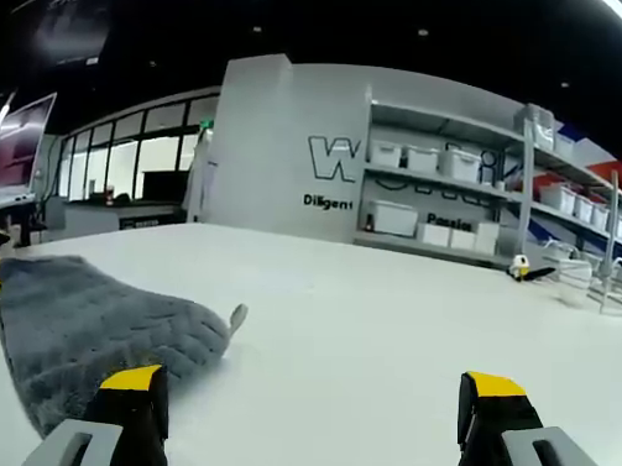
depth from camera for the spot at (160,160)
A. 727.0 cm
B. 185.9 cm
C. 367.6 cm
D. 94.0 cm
C
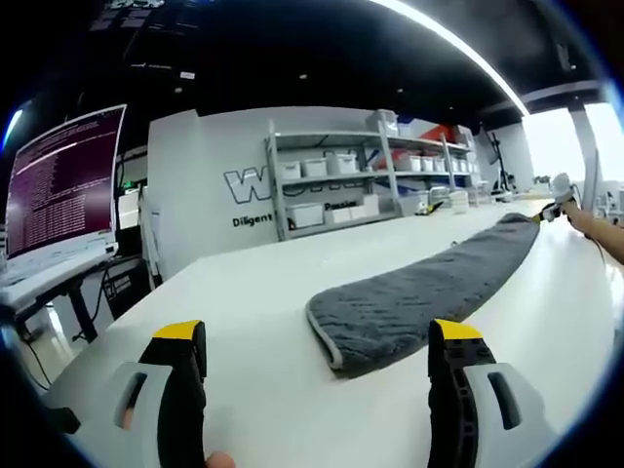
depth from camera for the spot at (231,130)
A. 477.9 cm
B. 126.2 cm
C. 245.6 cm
C
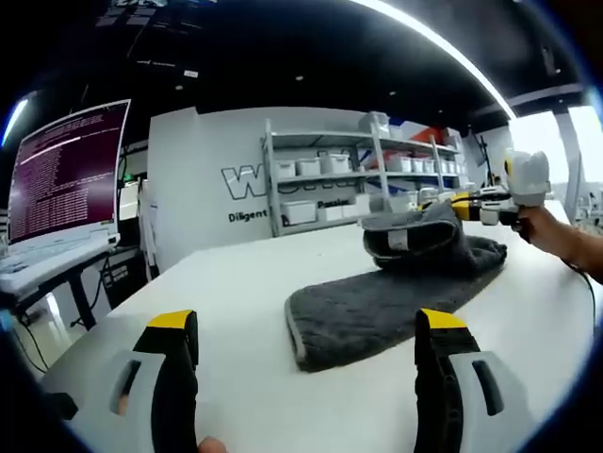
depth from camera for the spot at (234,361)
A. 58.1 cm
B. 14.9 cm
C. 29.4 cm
B
